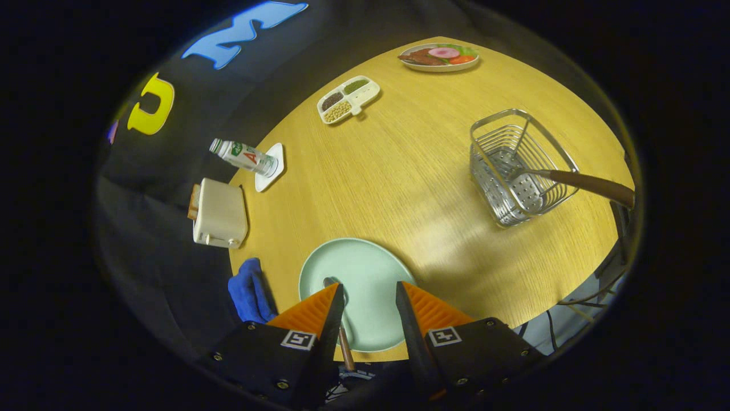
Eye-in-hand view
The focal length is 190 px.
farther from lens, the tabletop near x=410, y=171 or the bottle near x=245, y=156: the bottle
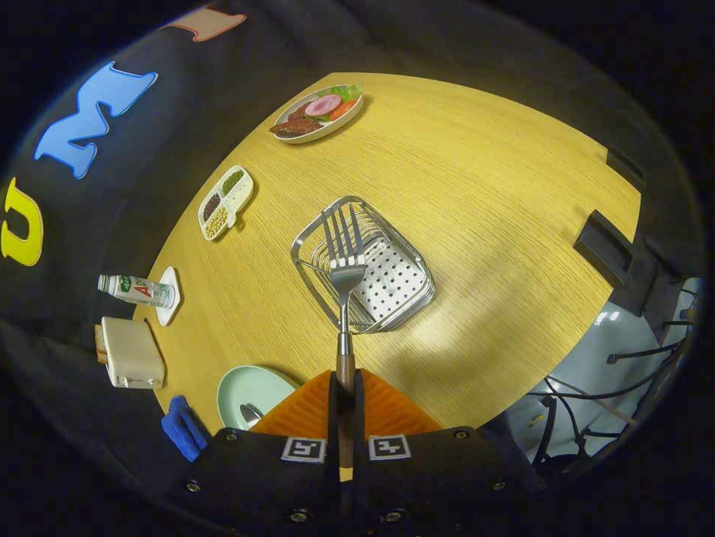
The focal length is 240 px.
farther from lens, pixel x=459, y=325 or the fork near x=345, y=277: pixel x=459, y=325
